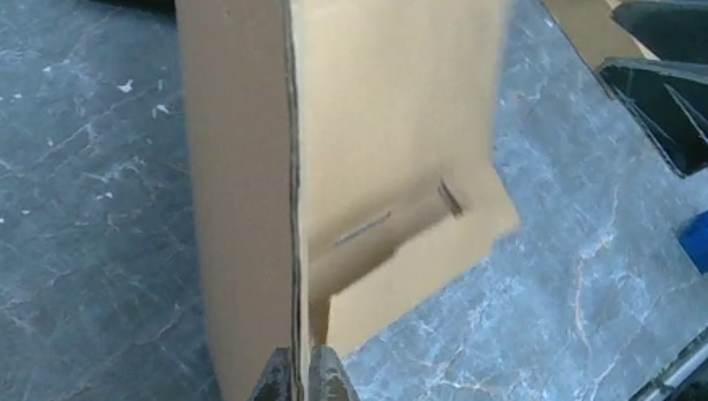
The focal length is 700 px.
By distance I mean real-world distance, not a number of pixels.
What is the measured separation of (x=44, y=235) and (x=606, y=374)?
0.430 metres

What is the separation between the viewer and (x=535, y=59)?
68.3 cm

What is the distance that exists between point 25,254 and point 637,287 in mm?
500

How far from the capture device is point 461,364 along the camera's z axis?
1.577ft

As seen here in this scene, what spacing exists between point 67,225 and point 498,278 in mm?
314

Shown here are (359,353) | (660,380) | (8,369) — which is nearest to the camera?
(8,369)

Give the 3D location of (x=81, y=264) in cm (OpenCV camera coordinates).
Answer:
(-14.8, 3.5, 36.9)

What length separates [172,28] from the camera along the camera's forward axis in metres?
0.468

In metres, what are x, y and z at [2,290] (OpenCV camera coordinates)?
(-0.179, 0.045, 0.341)

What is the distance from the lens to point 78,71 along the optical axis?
417mm

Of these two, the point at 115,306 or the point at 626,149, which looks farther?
the point at 626,149

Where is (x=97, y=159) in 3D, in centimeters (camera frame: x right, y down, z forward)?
(-14.9, -2.3, 40.0)

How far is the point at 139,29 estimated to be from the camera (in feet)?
1.489

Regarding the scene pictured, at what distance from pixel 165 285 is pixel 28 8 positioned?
0.612 ft

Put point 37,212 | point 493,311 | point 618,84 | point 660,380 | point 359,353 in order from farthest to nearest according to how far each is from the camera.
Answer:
point 660,380, point 493,311, point 359,353, point 618,84, point 37,212

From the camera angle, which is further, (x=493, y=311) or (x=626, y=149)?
(x=626, y=149)

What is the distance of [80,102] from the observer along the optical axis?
1.343 feet

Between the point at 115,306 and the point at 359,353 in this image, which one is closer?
the point at 115,306

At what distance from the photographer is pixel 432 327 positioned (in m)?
0.481

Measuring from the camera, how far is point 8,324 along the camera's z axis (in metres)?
0.336

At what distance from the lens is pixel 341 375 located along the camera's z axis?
0.394 ft

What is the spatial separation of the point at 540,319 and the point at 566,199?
0.419 ft
